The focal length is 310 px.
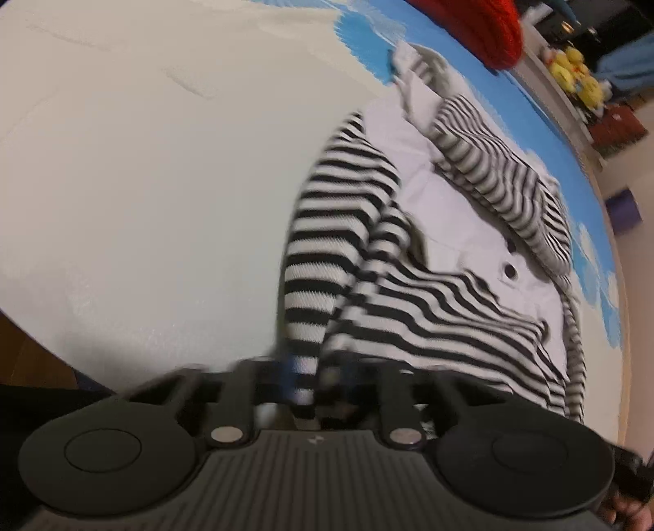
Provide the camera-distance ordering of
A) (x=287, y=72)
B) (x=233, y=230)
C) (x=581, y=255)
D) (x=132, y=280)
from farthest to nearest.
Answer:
1. (x=581, y=255)
2. (x=287, y=72)
3. (x=233, y=230)
4. (x=132, y=280)

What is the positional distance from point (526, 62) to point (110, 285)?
1576 mm

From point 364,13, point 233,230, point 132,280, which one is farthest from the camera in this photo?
point 364,13

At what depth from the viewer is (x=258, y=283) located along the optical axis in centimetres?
17.9

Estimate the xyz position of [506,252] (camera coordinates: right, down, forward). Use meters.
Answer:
(0.212, -0.023, 0.298)

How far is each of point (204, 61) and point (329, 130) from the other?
0.136 meters

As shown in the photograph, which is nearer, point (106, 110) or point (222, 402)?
point (222, 402)

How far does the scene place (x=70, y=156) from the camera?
0.142 metres

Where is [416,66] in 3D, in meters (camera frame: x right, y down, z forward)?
(0.136, -0.286, 0.337)

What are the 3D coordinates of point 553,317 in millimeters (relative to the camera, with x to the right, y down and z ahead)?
(332, 63, 334)

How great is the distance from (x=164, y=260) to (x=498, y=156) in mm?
349

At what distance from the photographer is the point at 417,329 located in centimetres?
19.9

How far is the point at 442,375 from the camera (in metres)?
0.090

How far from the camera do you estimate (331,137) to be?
24.8 centimetres

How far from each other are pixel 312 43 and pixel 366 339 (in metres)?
0.336

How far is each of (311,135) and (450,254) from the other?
0.512 feet

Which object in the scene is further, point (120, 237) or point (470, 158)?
point (470, 158)

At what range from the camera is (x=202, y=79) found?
0.208 metres

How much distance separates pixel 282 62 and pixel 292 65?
12 millimetres

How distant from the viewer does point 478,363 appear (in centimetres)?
21.5

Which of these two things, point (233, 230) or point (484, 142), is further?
point (484, 142)

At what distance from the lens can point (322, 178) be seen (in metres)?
0.212

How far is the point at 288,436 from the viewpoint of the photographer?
0.197 feet
